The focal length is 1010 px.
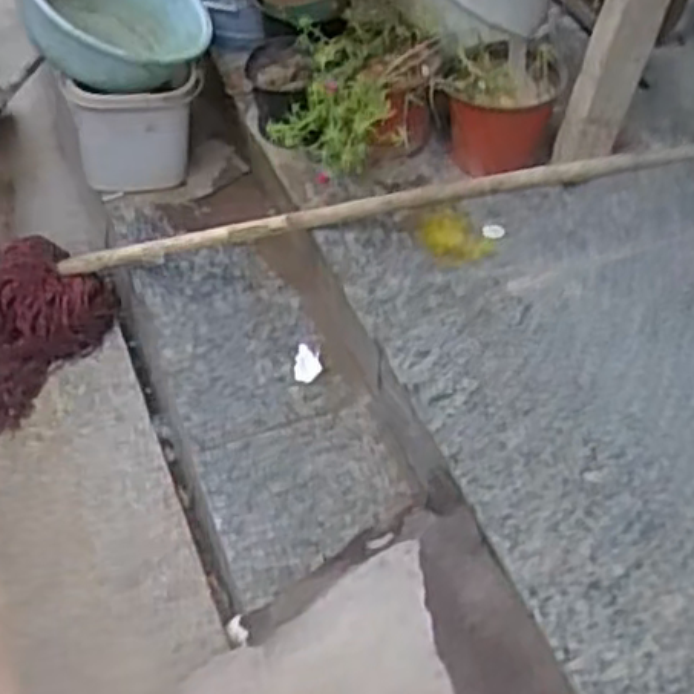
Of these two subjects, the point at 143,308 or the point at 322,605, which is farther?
the point at 143,308

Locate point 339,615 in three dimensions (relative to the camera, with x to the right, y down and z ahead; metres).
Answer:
(-0.012, 0.341, 1.334)

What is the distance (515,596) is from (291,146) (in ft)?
2.604

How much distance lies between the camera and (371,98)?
1.529 meters

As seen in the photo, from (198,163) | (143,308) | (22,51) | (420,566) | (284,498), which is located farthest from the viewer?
(22,51)

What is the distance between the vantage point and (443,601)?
4.196ft

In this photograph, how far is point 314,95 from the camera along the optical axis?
5.095ft

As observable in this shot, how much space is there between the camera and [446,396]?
1395 mm

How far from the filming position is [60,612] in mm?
1462

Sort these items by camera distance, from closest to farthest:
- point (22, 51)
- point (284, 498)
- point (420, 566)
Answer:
1. point (420, 566)
2. point (284, 498)
3. point (22, 51)

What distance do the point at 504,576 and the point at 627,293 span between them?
481 millimetres

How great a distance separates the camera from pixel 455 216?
1576 millimetres

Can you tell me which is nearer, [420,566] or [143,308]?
[420,566]

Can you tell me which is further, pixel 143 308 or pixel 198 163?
pixel 198 163

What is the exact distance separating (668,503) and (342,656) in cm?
44.7

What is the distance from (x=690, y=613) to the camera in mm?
1217

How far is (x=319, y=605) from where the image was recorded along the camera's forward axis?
135.0cm

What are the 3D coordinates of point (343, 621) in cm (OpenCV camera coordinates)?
(-0.6, 34.7, 132.8)

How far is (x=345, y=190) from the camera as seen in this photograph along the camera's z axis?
62.82 inches

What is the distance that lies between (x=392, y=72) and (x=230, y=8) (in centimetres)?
36.3

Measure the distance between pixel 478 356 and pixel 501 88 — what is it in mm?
433

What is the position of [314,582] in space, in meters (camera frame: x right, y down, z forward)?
(-0.045, 0.314, 1.389)

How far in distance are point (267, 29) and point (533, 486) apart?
0.863 m
